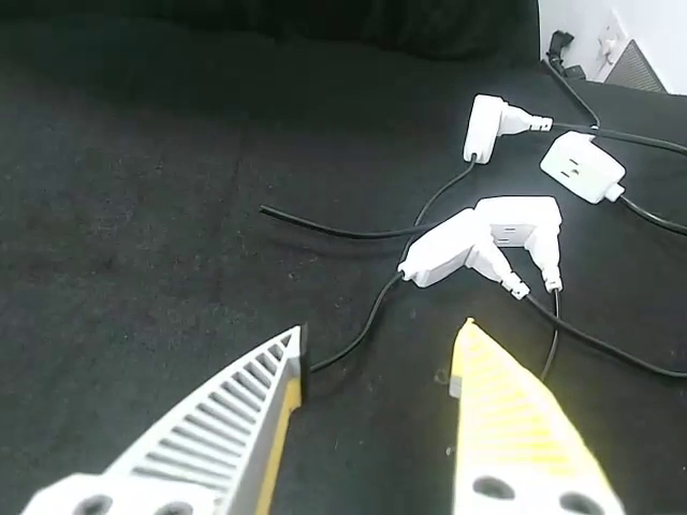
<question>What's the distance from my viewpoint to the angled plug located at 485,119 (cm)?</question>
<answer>About 34.3 centimetres.</answer>
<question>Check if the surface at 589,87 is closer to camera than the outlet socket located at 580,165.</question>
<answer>No.</answer>
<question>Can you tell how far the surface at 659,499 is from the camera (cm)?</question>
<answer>About 23.0 centimetres.</answer>
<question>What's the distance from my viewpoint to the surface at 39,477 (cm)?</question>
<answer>About 20.8 centimetres.</answer>
